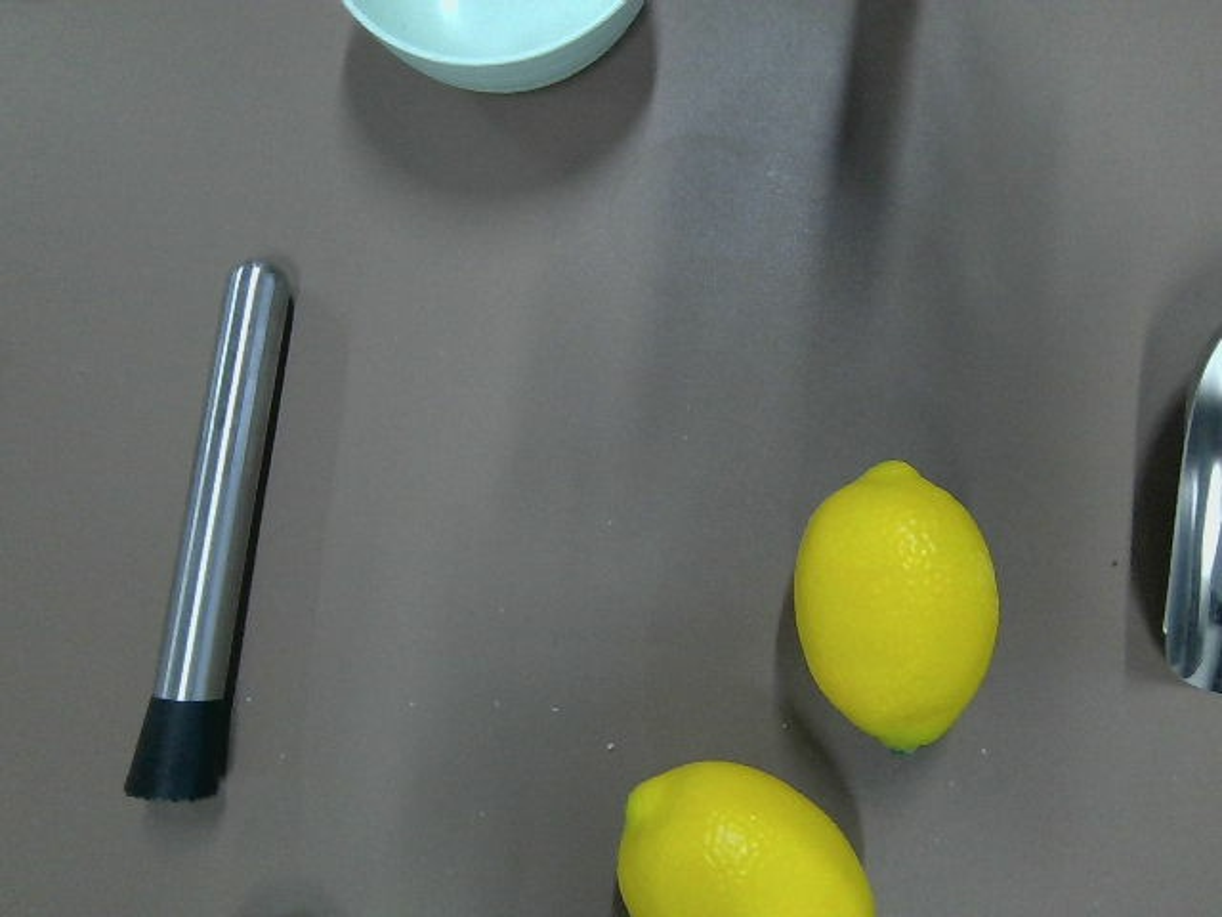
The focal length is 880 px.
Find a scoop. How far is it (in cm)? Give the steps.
Pixel: (1194, 581)
Endpoints: (1192, 390), (1192, 684)
Size in pixels = 684 − 390 = 294 px
Physical size ≈ 10.4 cm
Distance from the camera = focal length × physical size / size in pixels = 880 × 10.4 / 294 = 31.1 cm
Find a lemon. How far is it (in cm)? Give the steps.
Pixel: (722, 841)
Endpoints: (623, 838), (844, 838)
Size in pixels = 844 − 623 = 221 px
Physical size ≈ 7.0 cm
Distance from the camera = focal length × physical size / size in pixels = 880 × 7.0 / 221 = 27.9 cm
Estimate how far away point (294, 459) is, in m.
0.359
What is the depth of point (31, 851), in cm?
34.4
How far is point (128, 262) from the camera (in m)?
0.380
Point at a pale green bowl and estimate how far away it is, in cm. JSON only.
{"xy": [464, 29], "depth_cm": 37.5}
